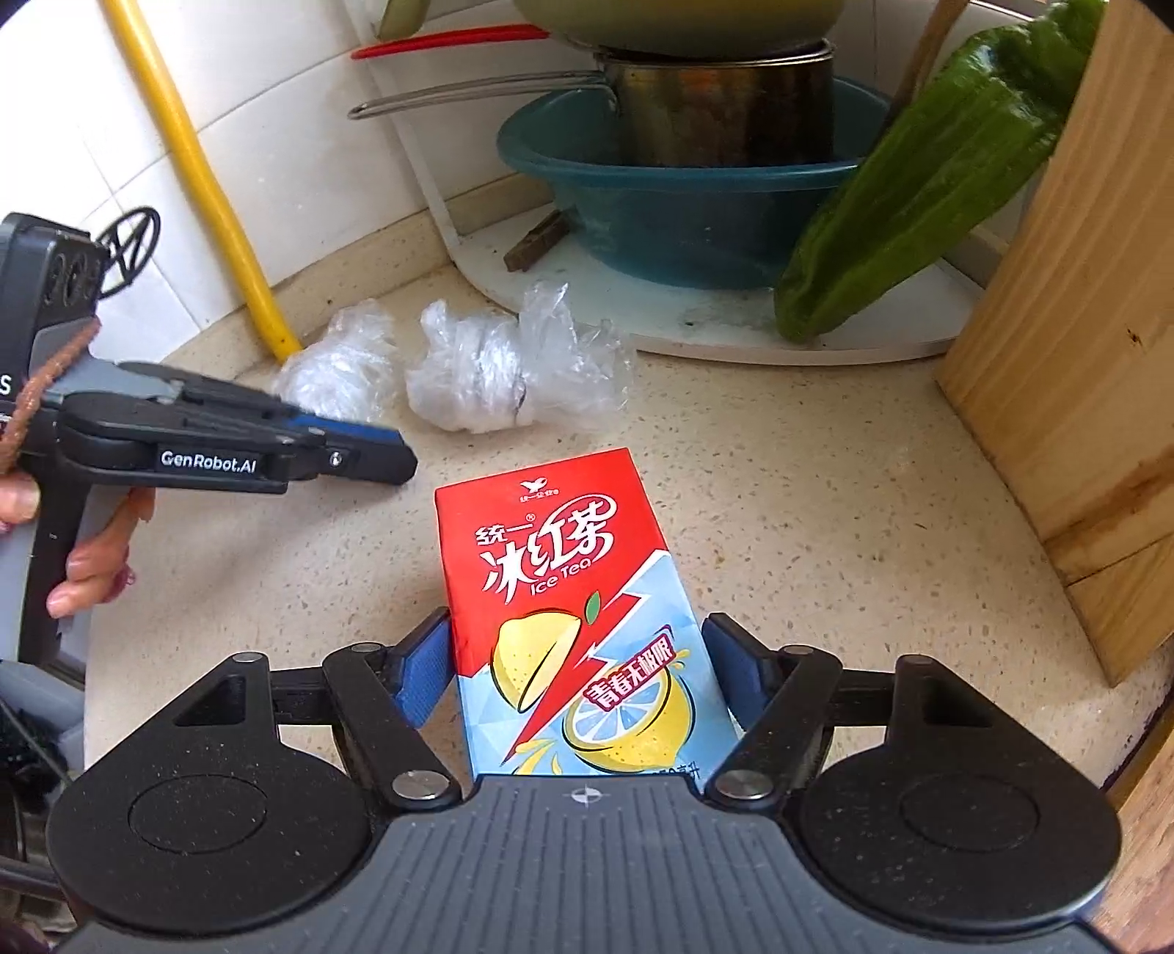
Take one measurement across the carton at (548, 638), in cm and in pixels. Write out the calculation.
Actual size ≈ 5.7 cm
Opposite edges: (455, 656), (691, 612)
Size in the image = √((691 − 455)² + (656 − 612)²) = 240 px
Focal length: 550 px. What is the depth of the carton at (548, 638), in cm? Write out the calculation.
Distance from the camera = focal length × actual size / size in the image = 550 × 5.7 / 240 = 13.1 cm
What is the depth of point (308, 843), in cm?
4.4
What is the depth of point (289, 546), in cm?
23.3
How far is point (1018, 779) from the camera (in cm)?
4.7
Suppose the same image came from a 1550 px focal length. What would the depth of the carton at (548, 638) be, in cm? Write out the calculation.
Distance from the camera = focal length × actual size / size in the image = 1550 × 5.7 / 240 = 36.8 cm
